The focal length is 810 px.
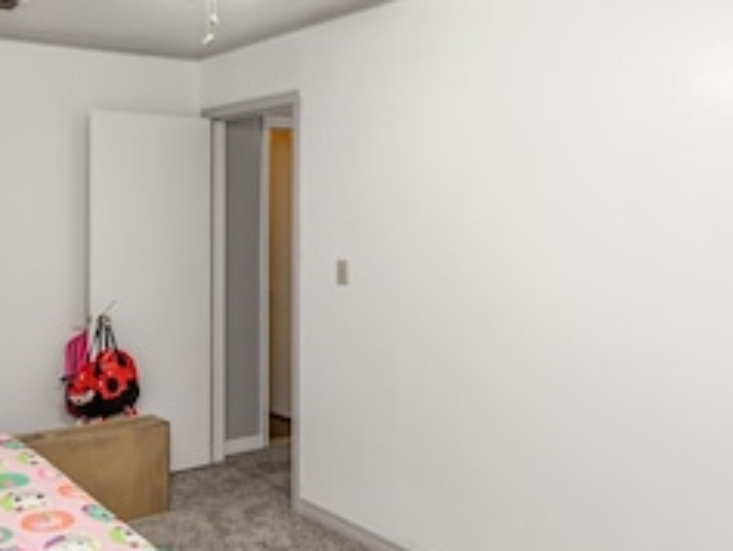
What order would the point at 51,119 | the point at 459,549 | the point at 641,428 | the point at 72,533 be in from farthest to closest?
the point at 51,119
the point at 459,549
the point at 641,428
the point at 72,533

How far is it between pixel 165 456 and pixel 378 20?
2219mm

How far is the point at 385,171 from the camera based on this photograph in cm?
353

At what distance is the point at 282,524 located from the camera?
152 inches

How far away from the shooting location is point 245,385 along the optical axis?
498 centimetres

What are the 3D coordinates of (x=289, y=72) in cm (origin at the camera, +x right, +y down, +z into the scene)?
(-41, -100, 399)

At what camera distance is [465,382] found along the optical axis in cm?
327

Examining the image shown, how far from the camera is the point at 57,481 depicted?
2357mm

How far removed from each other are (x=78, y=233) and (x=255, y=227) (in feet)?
3.89

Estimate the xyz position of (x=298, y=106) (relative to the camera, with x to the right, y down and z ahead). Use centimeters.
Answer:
(-36, -81, 391)

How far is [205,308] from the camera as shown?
4550mm

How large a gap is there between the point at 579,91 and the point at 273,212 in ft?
9.29

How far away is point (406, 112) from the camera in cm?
344

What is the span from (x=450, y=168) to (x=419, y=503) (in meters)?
1.35

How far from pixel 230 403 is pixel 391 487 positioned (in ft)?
5.28

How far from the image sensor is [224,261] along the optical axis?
4676 mm

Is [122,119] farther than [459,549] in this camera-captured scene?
Yes

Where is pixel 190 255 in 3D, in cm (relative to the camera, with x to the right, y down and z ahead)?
(-101, -11, 446)

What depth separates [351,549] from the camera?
144 inches

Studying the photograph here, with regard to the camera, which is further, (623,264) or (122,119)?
(122,119)

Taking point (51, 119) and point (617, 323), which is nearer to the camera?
point (617, 323)

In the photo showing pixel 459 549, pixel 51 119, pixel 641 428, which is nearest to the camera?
pixel 641 428

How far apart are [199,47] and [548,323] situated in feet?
8.09
